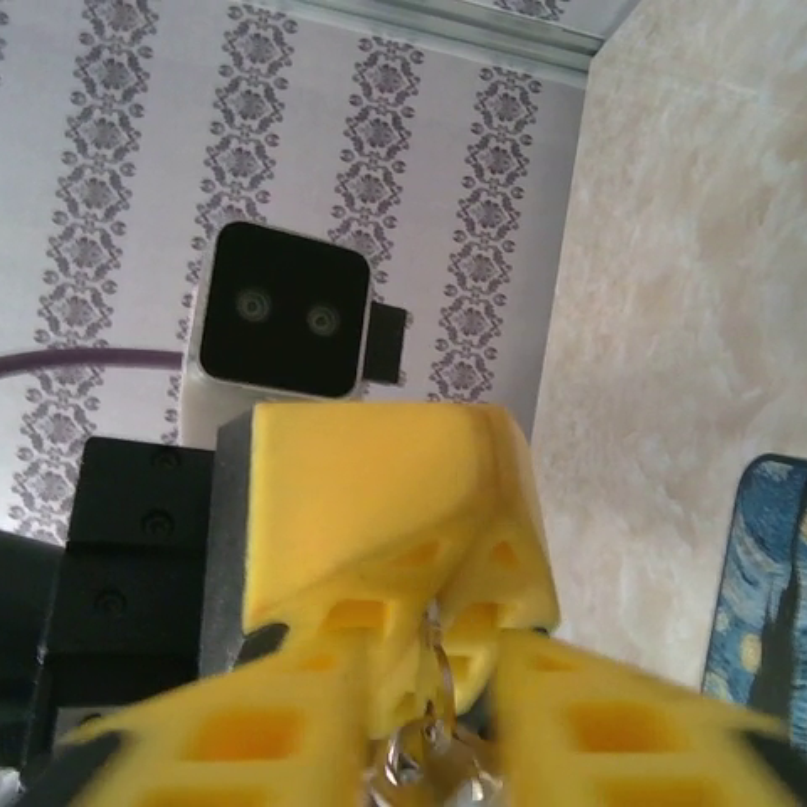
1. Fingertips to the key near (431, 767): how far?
About 0.6in
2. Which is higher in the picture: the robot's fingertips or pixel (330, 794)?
The robot's fingertips
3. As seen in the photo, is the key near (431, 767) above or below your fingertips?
Below
